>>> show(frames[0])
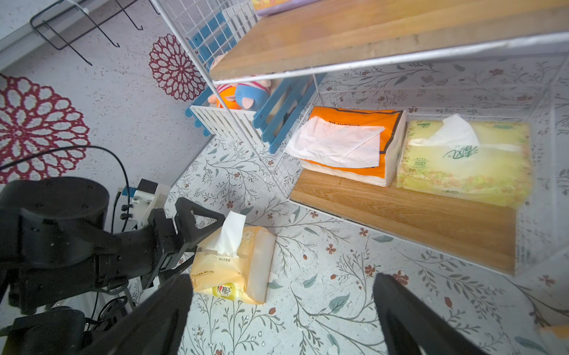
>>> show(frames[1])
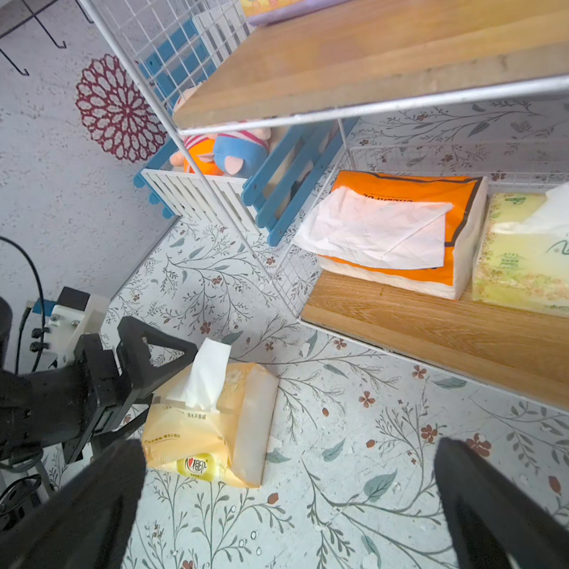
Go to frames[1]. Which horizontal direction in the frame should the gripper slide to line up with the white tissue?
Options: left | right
right
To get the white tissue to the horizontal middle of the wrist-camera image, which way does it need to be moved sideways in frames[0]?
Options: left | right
left
